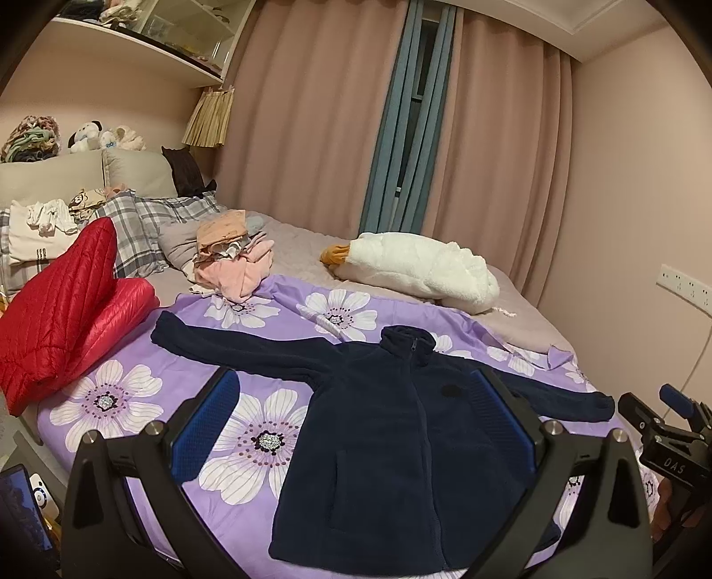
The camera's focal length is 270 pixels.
<question>What is the distance between the camera and the dark navy fleece zip jacket at (392, 428)? No need to be exact.</question>
<answer>roughly 42 cm</answer>
<question>depth from camera for the white plush goose at (418, 267)
No need to be exact.</question>
<answer>roughly 86 cm</answer>
<question>The white plush goose at (418, 267) from the spot at pixel (555, 177), distance? No need to be exact.</question>
<answer>roughly 135 cm</answer>
<question>Please tell me the depth of the spot at pixel (513, 192) as seen from the camera. No need to be exact.</question>
<answer>roughly 138 cm</answer>
<question>By how much does the camera's distance to the spot at pixel (555, 177) exceed its distance to the spot at pixel (469, 350)? No need to be exact.</question>
<answer>roughly 57 cm</answer>
